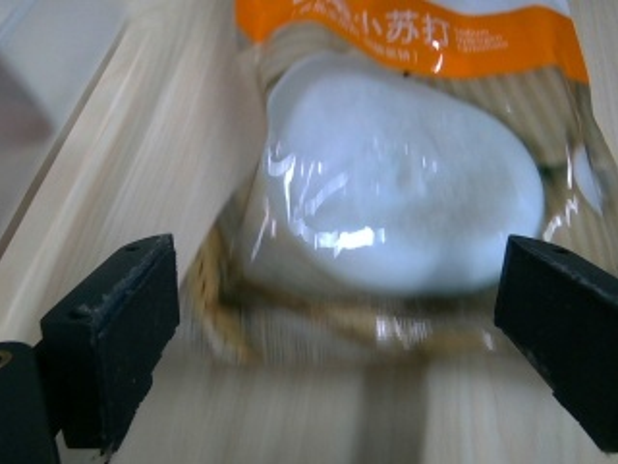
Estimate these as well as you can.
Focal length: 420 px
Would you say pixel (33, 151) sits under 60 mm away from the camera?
Nope
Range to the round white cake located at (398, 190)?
124 mm
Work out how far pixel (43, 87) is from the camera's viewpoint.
139 mm
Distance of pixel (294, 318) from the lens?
116 mm
